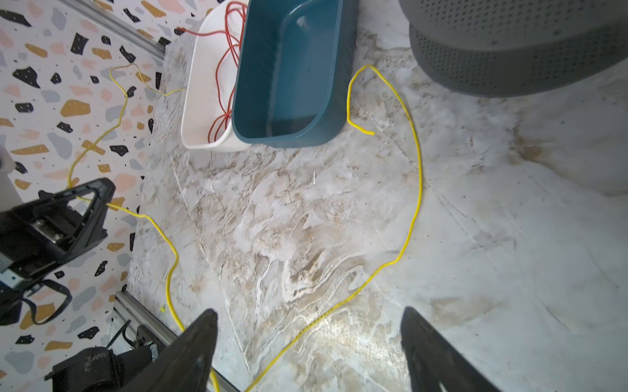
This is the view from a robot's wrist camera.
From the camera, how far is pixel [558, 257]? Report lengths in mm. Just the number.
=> 166
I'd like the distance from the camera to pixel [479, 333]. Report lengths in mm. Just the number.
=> 186
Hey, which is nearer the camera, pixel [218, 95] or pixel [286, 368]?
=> pixel [286, 368]
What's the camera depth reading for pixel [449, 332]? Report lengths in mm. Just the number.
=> 198
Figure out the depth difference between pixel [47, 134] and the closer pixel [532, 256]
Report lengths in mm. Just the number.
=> 380
